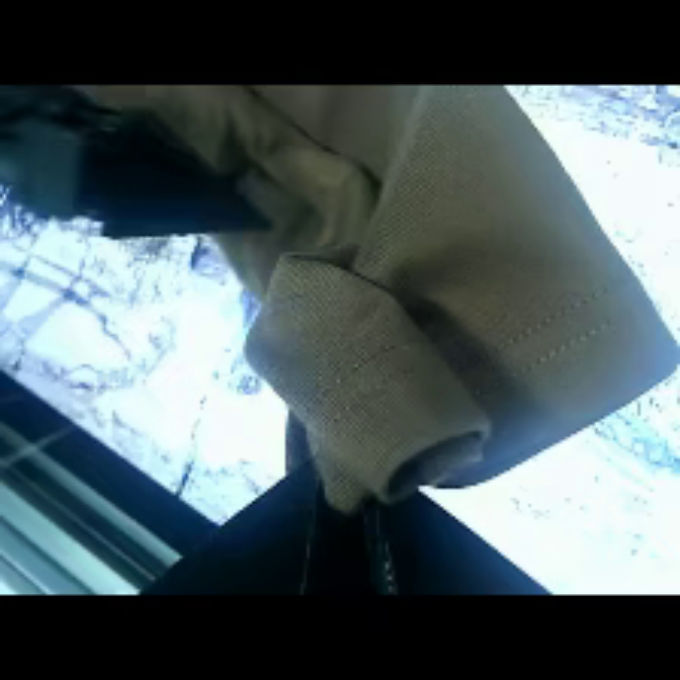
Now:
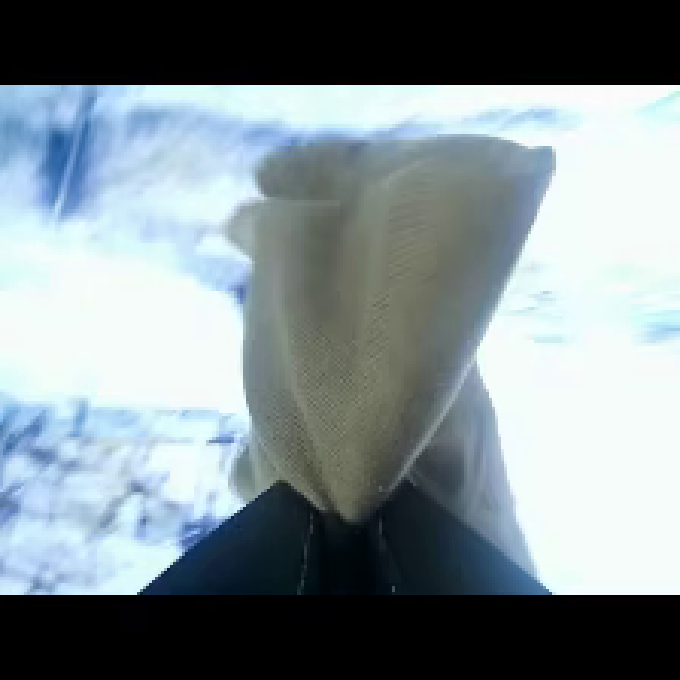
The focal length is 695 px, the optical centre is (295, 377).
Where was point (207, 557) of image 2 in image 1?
on the gripper
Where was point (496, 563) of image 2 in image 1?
on the gripper
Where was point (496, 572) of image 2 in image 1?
on the gripper
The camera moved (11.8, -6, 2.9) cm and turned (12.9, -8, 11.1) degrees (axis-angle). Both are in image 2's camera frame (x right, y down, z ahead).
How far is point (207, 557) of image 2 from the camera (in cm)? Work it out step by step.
In image 1: it moves with the camera, so can't triangulate
Estimated depth ≈ 11.1 cm
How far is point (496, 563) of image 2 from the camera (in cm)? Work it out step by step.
In image 1: it moves with the camera, so can't triangulate
Estimated depth ≈ 10.8 cm
